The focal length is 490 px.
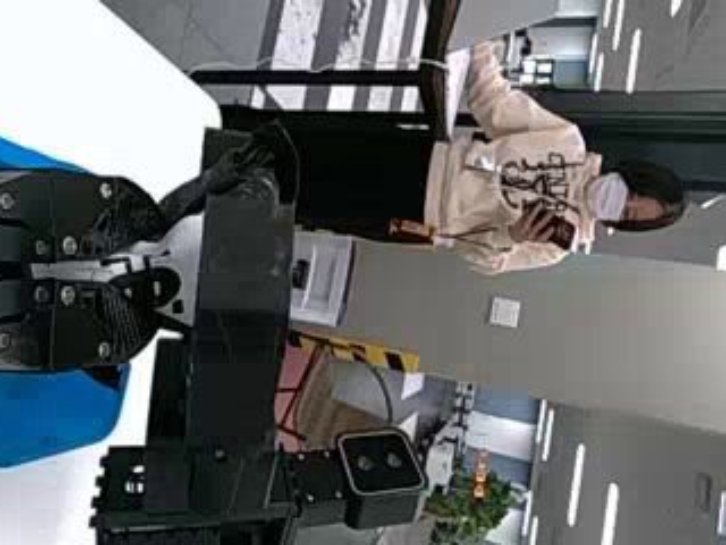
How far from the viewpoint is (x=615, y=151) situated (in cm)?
165.7

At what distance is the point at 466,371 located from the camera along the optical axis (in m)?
2.386

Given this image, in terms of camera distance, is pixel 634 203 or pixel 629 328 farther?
pixel 629 328

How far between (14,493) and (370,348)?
211.4cm

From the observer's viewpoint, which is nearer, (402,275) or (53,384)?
(53,384)

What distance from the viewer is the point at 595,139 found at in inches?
65.45

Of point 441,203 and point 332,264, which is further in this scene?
point 332,264

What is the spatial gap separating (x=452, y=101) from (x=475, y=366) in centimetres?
139.7

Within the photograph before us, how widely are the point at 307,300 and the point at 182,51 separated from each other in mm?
1298

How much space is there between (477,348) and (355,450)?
2.162 metres

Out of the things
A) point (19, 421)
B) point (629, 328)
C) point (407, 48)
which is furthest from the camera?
point (407, 48)

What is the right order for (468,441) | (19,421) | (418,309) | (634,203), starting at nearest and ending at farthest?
1. (19,421)
2. (634,203)
3. (418,309)
4. (468,441)

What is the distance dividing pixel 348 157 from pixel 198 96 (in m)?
1.094

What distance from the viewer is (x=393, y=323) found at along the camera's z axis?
8.180 feet

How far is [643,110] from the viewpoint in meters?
1.611

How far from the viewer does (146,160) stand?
0.548 m

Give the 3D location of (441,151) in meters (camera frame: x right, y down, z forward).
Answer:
(0.242, -0.382, 1.567)

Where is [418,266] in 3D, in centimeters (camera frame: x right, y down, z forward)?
(27.0, -2.8, 247.7)

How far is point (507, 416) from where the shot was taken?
755.8cm

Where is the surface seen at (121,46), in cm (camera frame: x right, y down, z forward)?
(-25.6, -24.0, 49.7)

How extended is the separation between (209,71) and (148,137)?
2.888 feet

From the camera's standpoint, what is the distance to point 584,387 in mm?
2238

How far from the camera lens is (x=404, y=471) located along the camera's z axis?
29.6cm
